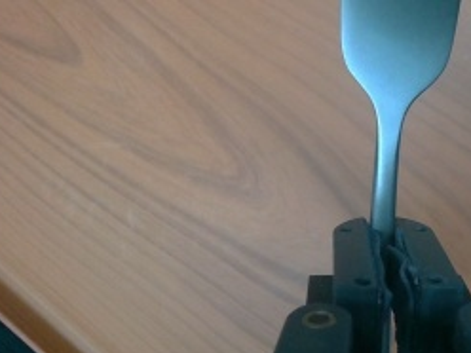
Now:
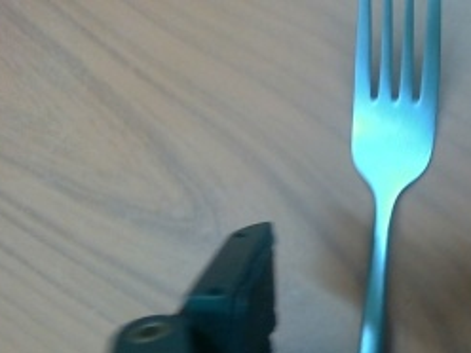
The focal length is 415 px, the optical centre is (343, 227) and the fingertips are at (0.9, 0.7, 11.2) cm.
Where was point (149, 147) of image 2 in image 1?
[205, 121]
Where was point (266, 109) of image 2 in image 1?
[297, 96]
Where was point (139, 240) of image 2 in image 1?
[195, 192]
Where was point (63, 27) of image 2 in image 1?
[142, 26]
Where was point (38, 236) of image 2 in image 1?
[115, 187]
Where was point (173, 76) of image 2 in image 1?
[227, 69]
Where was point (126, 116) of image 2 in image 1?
[189, 98]
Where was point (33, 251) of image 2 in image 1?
[110, 198]
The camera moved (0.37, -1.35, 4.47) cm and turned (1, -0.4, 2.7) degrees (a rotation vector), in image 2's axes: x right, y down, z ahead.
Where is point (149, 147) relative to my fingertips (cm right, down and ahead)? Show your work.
Same point in image 1: (205, 121)
Lens distortion: small
Without the rotation = (205, 121) rotated by (-1, 0.4, -2.7) degrees = (204, 135)
Disparity in x = 204 - 149 = 55 px
Pixels from centre = 204 - 343 = -139 px
Depth = (focal length * move right - pixels from centre * move ahead) / disparity = (415 * 0.37 - (-139) * 4.47) / 55 = (153.55 - (-621.33)) / 55 = 774.88 / 55 = 14.1 cm
Right of the camera = (x - centre x) * depth / focal length = (149 - 343) * 14.1 / 415 = -6.6 cm
Down from the camera = (y - centre y) * depth / focal length = (147 - 227) * 14.1 / 415 = -2.7 cm
Offset = (right, down, depth) - fingertips = (-6.6, -2.7, 14.1) - (0.9, 0.7, 11.2) = (-7.5, -3.4, 2.9) cm
Would closing now pinch that exact spot? no
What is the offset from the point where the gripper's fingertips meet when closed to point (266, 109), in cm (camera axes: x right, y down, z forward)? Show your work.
Same point in image 1: (297, 96)
Lens distortion: small
Without the rotation = (297, 96) rotated by (-1, 0.4, -2.7) degrees = (294, 106)
Disparity in x = 294 - 266 = 28 px
Pixels from centre = 294 - 343 = -49 px
Depth = (focal length * move right - pixels from centre * move ahead) / disparity = (415 * 0.37 - (-49) * 4.47) / 28 = (153.55 - (-219.03)) / 28 = 372.58 / 28 = 13.3 cm
Right of the camera = (x - centre x) * depth / focal length = (266 - 343) * 13.3 / 415 = -2.5 cm
Down from the camera = (y - centre y) * depth / focal length = (109 - 227) * 13.3 / 415 = -3.8 cm
Offset = (right, down, depth) - fingertips = (-2.5, -3.8, 13.3) - (0.9, 0.7, 11.2) = (-3.4, -4.5, 2.1) cm
Would closing now pinch that exact spot? no
